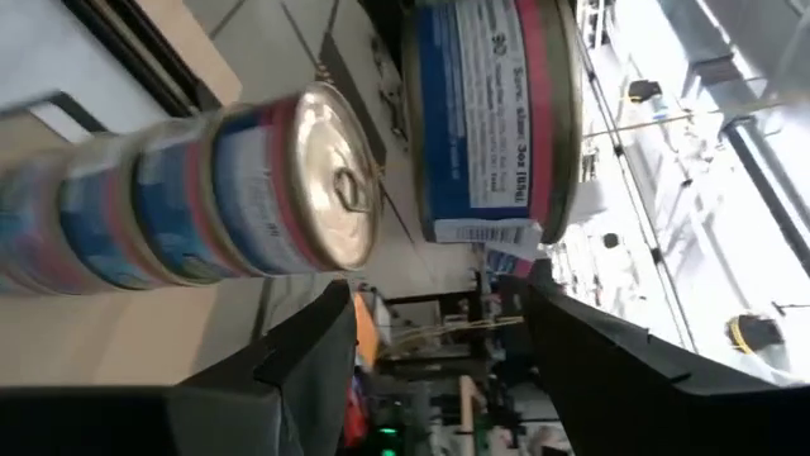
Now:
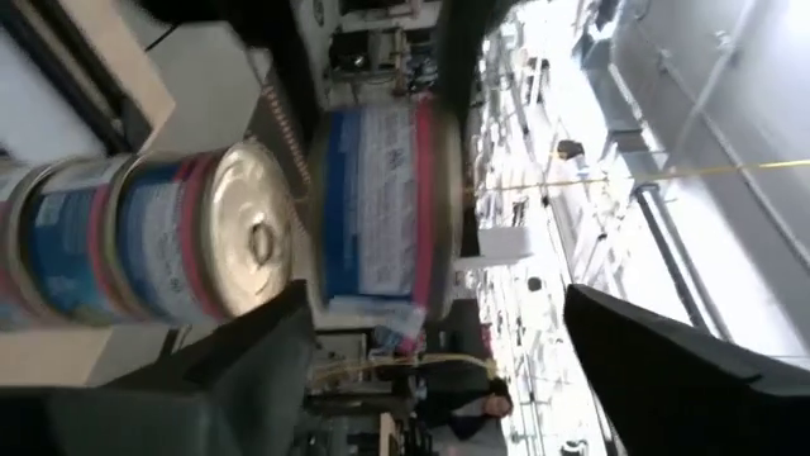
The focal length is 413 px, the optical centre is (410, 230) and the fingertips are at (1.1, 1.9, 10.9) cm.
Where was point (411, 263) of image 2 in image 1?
[527, 167]
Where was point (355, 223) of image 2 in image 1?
[460, 125]
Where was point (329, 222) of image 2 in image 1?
[431, 129]
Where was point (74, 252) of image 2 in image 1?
[176, 207]
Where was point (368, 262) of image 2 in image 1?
[479, 169]
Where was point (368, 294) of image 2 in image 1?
[479, 209]
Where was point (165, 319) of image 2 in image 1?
[266, 269]
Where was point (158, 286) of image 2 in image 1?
[257, 236]
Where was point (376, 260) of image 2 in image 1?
[488, 165]
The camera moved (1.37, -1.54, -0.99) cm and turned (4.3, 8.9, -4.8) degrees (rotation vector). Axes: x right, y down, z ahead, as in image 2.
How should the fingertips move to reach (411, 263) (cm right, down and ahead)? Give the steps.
In image 1: (527, 167)
Lens distortion: small
Without the rotation = (527, 167) rotated by (-4.3, -8.9, 4.8) degrees = (463, 207)
Disparity in y = 207 - 263 = -56 px
Pixels from centre = 207 - 230 = -23 px
Depth = (focal length × move down - pixels from centre × move ahead) / disparity = (413 × (-1.54) - (-23) × (-0.99)) / (-56) = (-636.02 - 22.77) / (-56) = -658.79 / (-56) = 11.8 cm
Right of the camera = (x - centre x) × depth / focal length = (411 - 410) × 11.8 / 413 = 0.0 cm
Down from the camera = (y - centre y) × depth / focal length = (263 - 230) × 11.8 / 413 = 0.9 cm
Offset = (right, down, depth) - fingertips = (0.0, 0.9, 11.8) - (1.1, 1.9, 10.9) = (-1.1, -1.0, 0.9) cm
Between the fingers? maybe
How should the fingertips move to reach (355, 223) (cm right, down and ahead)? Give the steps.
In image 1: (460, 125)
Lens distortion: small
Without the rotation = (460, 125) rotated by (-4.3, -8.9, 4.8) degrees = (402, 160)
Disparity in y = 160 - 223 = -63 px
Pixels from centre = 160 - 230 = -70 px
Depth = (focal length × move down - pixels from centre × move ahead) / disparity = (413 × (-1.54) - (-70) × (-0.99)) / (-63) = (-636.02 - 69.3) / (-63) = -705.32 / (-63) = 11.2 cm
Right of the camera = (x - centre x) × depth / focal length = (355 - 410) × 11.2 / 413 = -1.5 cm
Down from the camera = (y - centre y) × depth / focal length = (223 - 230) × 11.2 / 413 = -0.2 cm
Offset = (right, down, depth) - fingertips = (-1.5, -0.2, 11.2) - (1.1, 1.9, 10.9) = (-2.6, -2.1, 0.3) cm
Between the fingers? no
